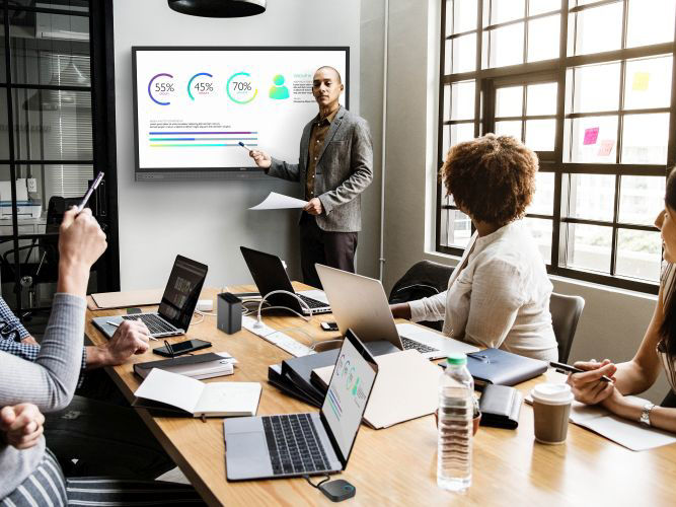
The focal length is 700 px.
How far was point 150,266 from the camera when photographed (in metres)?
4.97

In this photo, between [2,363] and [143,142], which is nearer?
[2,363]

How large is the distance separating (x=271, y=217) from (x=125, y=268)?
3.65ft

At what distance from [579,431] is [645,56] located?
8.26ft

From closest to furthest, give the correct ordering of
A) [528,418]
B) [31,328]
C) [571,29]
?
[528,418]
[571,29]
[31,328]

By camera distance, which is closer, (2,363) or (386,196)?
(2,363)

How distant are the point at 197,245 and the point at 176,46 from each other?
55.2 inches

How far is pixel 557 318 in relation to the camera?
2.51 meters

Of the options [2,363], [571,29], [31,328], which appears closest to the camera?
[2,363]

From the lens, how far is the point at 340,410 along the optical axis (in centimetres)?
140

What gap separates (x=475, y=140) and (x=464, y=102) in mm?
2320

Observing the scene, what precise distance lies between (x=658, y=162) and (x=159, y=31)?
3287 millimetres

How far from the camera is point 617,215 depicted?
3.69 m

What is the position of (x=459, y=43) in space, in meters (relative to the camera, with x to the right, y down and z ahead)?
(0.80, -1.38, 4.64)

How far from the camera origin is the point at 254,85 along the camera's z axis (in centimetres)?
485

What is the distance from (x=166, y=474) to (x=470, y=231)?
2.65 meters

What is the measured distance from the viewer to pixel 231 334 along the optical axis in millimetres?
2504

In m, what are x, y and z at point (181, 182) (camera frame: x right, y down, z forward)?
(-1.11, -0.51, 4.99)

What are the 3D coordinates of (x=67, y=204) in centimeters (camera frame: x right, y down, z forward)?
(-181, -33, 467)

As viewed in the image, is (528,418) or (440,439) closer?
(440,439)

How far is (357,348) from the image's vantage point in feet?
4.45

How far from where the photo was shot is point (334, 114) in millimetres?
4707

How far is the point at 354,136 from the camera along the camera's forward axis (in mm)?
4608
